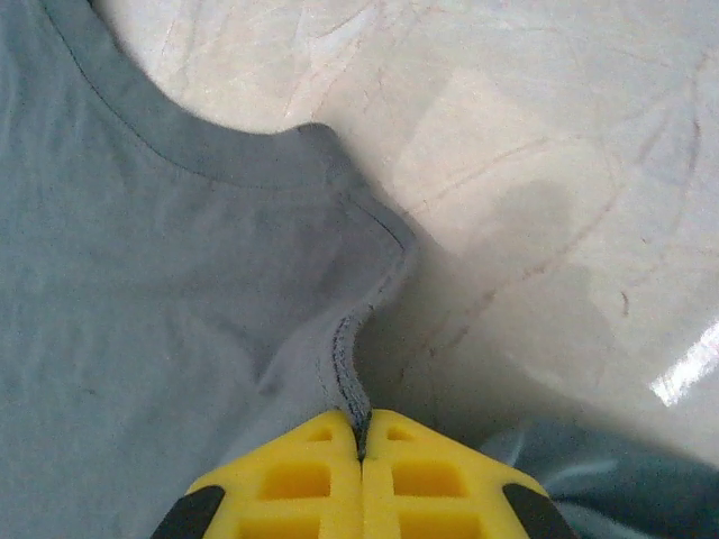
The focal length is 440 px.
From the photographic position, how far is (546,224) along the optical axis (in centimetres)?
16.3

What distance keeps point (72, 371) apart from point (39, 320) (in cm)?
3.7

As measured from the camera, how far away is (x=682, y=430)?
155mm

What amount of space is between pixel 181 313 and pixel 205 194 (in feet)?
0.204

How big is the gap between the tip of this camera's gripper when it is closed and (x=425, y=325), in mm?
97

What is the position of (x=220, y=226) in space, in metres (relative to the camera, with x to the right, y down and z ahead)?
(-0.064, -0.022, 0.212)

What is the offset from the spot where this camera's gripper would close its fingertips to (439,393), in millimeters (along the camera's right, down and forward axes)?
(34, 16, 93)

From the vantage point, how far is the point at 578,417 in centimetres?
16.7

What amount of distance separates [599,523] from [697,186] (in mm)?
122

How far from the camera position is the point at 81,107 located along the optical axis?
0.237m

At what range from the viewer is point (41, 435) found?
0.913 ft

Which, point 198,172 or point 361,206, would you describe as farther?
point 198,172

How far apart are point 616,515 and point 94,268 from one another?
0.268 meters

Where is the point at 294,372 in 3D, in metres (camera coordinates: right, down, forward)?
(-0.026, 0.045, 0.197)

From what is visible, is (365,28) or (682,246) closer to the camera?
(682,246)

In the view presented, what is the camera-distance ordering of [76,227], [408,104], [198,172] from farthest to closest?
[76,227], [198,172], [408,104]

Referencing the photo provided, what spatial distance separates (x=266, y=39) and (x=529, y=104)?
11.6 cm

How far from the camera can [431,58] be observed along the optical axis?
17.1 centimetres

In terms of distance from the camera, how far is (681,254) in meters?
0.150

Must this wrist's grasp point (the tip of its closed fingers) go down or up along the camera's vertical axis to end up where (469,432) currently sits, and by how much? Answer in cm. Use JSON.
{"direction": "down", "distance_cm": 3.2}

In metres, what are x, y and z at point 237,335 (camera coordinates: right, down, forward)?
(-0.057, 0.031, 0.215)

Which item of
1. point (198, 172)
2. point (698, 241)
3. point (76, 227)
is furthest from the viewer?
point (76, 227)

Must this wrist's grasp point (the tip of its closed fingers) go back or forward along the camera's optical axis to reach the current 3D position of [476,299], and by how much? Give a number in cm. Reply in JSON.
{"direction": "forward", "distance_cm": 8.3}

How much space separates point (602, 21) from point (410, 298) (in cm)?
12.0

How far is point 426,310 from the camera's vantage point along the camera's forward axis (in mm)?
183

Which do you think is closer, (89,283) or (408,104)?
(408,104)

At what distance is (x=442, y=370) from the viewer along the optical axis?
18.4 centimetres
